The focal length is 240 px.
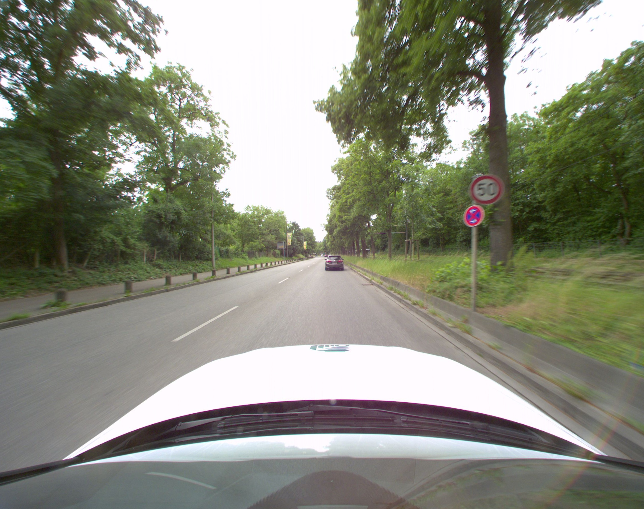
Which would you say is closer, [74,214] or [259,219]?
[74,214]

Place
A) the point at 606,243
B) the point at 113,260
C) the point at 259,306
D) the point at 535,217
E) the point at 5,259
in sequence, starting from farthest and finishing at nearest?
the point at 535,217, the point at 606,243, the point at 113,260, the point at 5,259, the point at 259,306

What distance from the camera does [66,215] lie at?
1256cm

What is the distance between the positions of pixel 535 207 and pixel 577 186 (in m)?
3.50

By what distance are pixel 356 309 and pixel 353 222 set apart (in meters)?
21.6

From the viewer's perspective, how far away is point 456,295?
5.83m

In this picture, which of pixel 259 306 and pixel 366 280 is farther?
pixel 366 280

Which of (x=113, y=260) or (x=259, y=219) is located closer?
(x=113, y=260)

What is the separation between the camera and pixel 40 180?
8.36 meters

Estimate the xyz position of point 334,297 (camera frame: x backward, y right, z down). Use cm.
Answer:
(-851, 29, 155)

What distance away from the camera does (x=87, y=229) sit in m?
12.6

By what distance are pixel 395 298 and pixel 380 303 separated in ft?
3.83

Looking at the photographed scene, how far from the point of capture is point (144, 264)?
17.9 metres

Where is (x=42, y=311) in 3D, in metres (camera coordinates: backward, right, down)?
(-6.73, -7.95, 1.62)

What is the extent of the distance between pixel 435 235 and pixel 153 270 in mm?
39405

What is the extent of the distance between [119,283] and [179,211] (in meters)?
8.99

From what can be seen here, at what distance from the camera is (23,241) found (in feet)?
36.2

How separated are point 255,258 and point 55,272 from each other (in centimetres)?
3095

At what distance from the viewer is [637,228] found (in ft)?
49.6

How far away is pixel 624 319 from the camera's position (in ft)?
11.3

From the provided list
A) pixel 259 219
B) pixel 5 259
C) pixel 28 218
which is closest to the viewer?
pixel 5 259

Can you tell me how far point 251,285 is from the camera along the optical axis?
12249 millimetres

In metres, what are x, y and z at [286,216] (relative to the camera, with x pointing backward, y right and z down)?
(-77.35, -12.81, -11.53)
